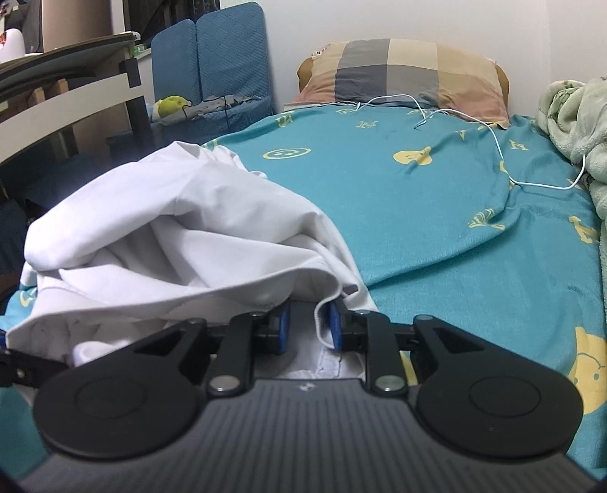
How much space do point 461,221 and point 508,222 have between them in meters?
0.05

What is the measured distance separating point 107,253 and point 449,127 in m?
0.64

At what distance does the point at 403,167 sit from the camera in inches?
13.64

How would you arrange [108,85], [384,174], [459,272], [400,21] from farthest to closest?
[400,21] → [108,85] → [384,174] → [459,272]

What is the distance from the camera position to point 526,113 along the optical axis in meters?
0.84

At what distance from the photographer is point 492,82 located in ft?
2.28

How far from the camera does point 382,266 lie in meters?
0.19

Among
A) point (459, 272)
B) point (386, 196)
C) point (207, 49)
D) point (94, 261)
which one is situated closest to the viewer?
point (94, 261)

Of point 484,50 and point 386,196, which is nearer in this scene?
point 386,196

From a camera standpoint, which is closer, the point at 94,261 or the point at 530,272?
the point at 94,261

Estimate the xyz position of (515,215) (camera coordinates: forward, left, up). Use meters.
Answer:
(0.240, -0.219, 0.021)

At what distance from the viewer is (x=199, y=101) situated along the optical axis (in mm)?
1230

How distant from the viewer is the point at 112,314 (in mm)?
95

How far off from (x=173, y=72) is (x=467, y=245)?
1545 millimetres

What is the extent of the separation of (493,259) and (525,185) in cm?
22.0

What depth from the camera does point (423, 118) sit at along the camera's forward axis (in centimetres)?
60.6

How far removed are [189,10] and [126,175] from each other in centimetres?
175.8

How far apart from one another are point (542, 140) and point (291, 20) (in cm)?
111.5

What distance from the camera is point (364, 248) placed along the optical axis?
0.21 metres

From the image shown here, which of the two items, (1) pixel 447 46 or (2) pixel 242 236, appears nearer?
(2) pixel 242 236

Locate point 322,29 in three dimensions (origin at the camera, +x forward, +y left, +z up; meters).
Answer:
(0.989, -0.061, 0.896)

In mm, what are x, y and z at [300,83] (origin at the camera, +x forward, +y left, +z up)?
(1028, 30, 618)

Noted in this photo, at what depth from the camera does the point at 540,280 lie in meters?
0.18
